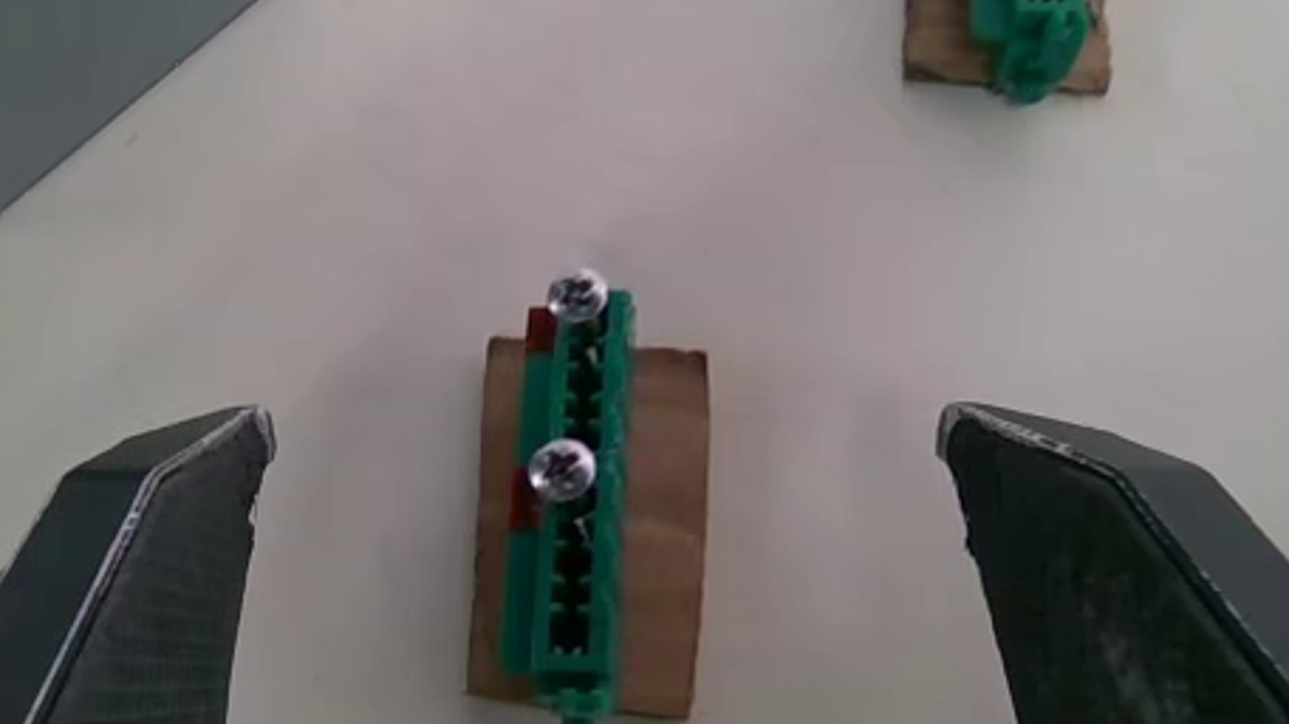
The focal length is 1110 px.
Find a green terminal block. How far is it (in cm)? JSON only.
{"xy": [561, 600], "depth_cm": 11.2}
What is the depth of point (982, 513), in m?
0.096
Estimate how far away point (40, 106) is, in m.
0.154
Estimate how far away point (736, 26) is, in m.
0.164
